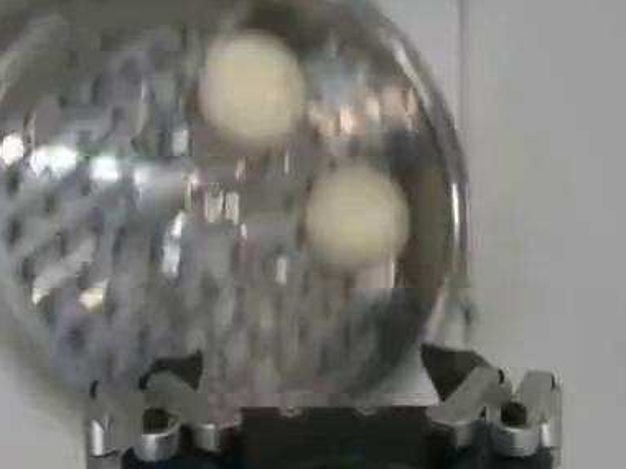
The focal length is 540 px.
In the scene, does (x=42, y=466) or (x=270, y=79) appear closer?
(x=270, y=79)

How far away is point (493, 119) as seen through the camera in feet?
2.030

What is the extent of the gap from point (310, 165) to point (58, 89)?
166 mm

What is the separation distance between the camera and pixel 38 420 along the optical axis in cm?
40.0

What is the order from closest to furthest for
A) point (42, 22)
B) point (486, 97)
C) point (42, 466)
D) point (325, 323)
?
point (42, 22), point (325, 323), point (42, 466), point (486, 97)

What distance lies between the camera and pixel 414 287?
0.340 meters

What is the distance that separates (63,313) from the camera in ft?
0.951

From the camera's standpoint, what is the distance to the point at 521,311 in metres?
0.534

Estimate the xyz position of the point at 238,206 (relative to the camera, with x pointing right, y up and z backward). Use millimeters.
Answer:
(-49, 18, -345)

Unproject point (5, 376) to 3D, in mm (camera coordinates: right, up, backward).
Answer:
(-235, -108, -399)

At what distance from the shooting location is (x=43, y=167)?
300mm

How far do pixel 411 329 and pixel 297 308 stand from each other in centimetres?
7.3

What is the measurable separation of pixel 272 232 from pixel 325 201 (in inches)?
1.59

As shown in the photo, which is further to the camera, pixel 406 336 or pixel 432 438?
pixel 406 336

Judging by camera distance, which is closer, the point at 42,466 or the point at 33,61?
the point at 33,61

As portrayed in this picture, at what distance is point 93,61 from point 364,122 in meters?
0.182

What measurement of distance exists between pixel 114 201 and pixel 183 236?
0.045 m

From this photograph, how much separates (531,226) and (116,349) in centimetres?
41.3

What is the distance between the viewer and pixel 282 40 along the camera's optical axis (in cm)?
37.2

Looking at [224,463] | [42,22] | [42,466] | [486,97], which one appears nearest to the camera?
[224,463]

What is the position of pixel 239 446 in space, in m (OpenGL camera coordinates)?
(-0.017, -0.049, -0.123)

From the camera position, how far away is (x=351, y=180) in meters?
0.358

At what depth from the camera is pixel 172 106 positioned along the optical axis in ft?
1.108
